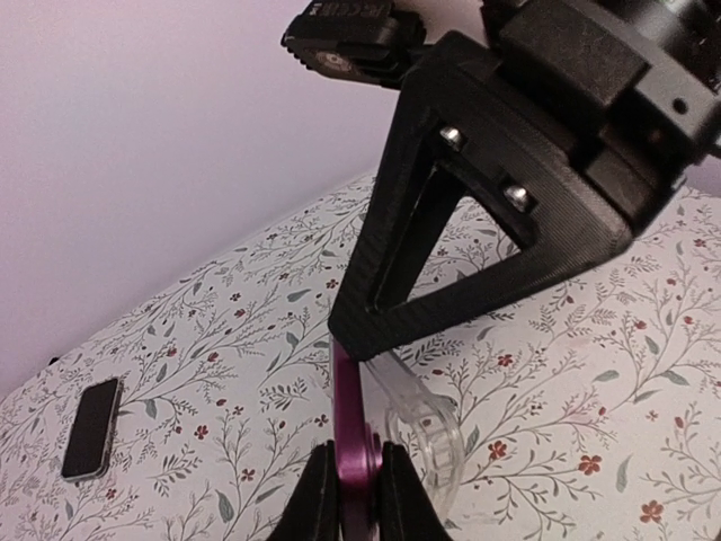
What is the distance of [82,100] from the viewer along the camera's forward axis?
0.431 metres

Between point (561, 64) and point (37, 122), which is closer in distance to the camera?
point (561, 64)

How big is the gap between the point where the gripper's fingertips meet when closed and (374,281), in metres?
0.049

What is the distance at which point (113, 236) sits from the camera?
1.738 ft

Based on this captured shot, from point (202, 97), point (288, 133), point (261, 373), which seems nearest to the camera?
point (261, 373)

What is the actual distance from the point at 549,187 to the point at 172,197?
60.5 cm

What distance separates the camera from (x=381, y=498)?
0.224 feet

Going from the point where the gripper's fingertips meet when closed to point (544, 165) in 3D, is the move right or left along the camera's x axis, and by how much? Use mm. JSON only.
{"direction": "right", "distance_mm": 40}

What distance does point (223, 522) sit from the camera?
0.258m

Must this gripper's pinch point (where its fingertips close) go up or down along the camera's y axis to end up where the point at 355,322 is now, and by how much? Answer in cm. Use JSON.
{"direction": "up", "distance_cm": 3.6}

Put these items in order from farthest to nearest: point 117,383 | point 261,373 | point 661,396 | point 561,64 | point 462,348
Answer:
point 117,383 → point 261,373 → point 462,348 → point 661,396 → point 561,64

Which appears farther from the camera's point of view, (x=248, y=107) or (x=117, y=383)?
(x=248, y=107)

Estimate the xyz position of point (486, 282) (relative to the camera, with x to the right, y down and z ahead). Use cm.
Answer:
(3.0, 0.4, 8.7)

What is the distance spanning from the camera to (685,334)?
0.267m

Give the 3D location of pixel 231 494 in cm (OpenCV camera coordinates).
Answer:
(-10.8, 19.6, 27.9)

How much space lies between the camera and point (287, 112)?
620 millimetres

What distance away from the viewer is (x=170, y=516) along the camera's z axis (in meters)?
0.267

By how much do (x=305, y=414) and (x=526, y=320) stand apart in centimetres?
22.8

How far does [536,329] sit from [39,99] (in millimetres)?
703

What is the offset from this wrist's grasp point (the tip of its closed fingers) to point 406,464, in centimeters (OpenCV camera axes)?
(1.1, -0.7, -1.4)

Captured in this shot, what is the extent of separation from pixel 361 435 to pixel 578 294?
1.152 feet

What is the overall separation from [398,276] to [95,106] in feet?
1.862

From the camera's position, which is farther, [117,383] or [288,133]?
[288,133]

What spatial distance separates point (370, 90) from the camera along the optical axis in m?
0.688

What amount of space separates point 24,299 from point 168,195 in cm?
31.1

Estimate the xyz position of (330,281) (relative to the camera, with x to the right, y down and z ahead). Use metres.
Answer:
(-0.034, 0.019, 0.483)

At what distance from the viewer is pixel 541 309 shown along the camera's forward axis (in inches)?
13.90
